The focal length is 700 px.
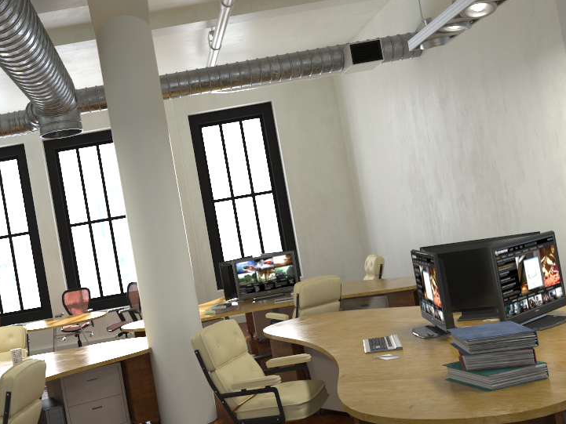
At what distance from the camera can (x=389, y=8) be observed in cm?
1009

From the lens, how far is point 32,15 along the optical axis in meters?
5.10

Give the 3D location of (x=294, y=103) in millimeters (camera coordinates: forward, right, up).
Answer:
(13151, 188, 2007)

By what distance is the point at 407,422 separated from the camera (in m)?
3.03

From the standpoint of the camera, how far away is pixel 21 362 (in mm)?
4384

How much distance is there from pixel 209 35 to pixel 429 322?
593cm

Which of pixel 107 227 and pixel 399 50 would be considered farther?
pixel 107 227

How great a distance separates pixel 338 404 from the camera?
226 inches

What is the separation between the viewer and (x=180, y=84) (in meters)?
8.68

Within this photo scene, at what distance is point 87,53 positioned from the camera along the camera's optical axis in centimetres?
941

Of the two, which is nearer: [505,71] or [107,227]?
[505,71]

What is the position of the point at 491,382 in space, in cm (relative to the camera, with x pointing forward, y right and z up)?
(330, 91, -77)

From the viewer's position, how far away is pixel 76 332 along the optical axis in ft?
36.8

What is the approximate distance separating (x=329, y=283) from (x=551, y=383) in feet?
14.5

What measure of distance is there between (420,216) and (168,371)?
5268 mm

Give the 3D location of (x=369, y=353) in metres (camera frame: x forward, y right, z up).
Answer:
(4.51, 0.53, -0.89)

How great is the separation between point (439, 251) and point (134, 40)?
3.14 m

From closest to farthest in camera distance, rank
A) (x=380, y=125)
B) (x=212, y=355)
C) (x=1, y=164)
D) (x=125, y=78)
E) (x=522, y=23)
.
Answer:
(x=212, y=355) → (x=125, y=78) → (x=522, y=23) → (x=380, y=125) → (x=1, y=164)

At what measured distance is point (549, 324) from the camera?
4.61 meters

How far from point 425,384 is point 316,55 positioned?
6126mm

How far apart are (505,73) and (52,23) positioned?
4.94 meters

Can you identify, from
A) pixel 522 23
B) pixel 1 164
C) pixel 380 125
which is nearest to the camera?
pixel 522 23
